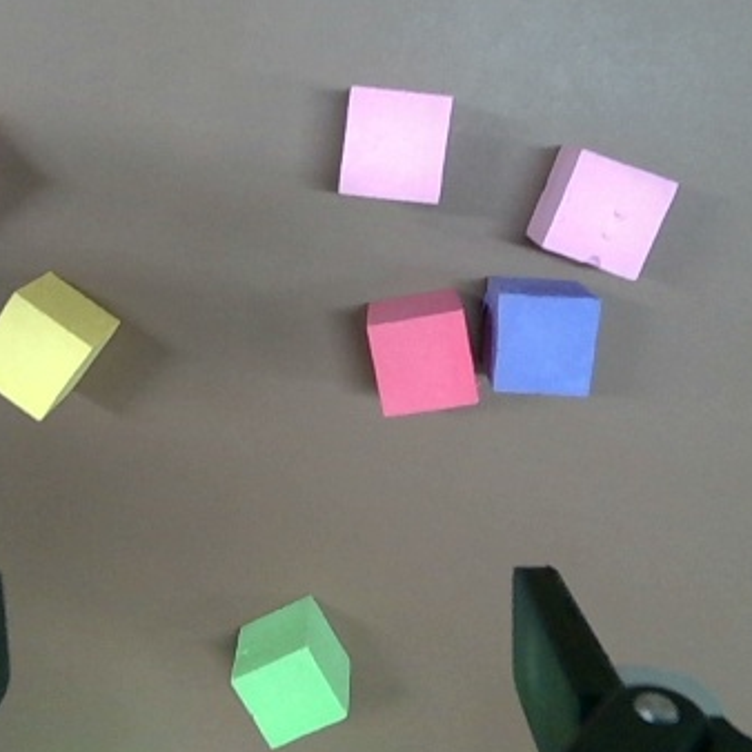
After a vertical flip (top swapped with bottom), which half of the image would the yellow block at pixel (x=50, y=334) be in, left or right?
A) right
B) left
B
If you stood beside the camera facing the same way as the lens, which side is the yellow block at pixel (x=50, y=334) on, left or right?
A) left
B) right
A
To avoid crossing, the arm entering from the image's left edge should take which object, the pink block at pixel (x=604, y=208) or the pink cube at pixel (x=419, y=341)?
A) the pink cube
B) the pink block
A
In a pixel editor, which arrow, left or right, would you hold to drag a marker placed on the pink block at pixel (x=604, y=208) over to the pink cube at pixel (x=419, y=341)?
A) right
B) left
B
